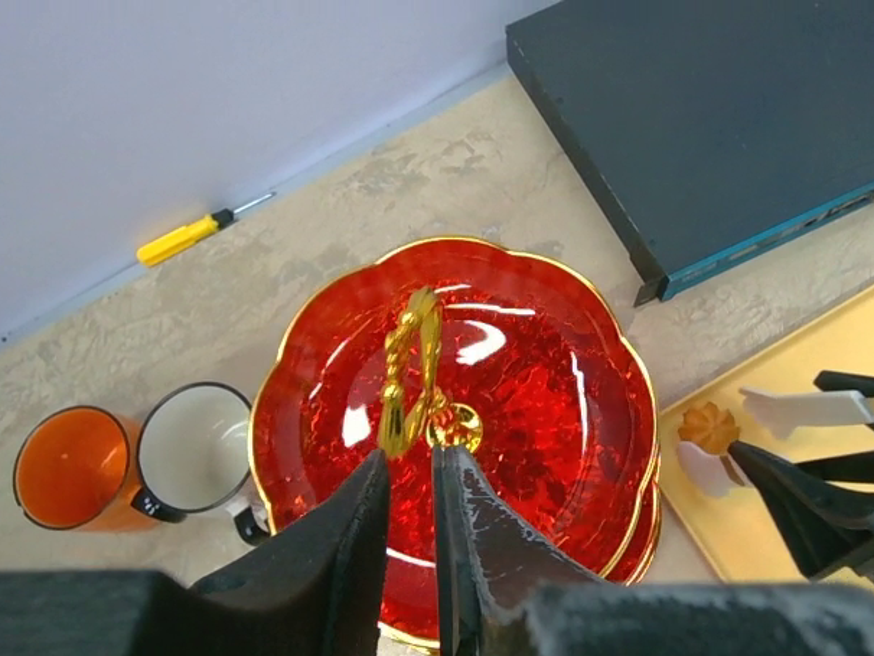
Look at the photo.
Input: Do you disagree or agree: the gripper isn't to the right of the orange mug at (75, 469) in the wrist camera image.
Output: Disagree.
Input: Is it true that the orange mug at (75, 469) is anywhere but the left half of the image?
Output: No.
